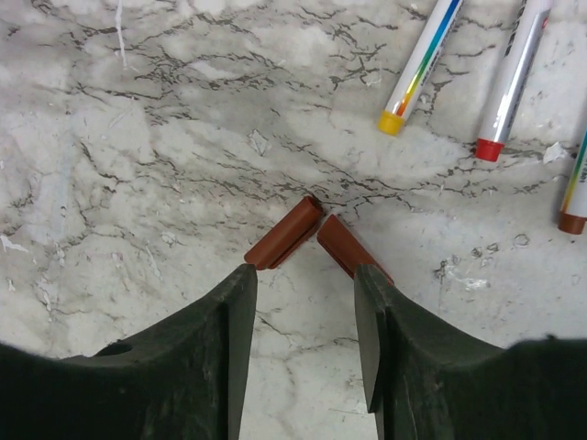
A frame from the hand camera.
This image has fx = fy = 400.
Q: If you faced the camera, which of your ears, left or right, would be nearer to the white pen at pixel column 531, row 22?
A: left
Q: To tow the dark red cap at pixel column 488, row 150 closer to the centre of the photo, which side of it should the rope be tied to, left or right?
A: left
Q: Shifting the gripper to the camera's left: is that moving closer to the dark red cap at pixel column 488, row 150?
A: no
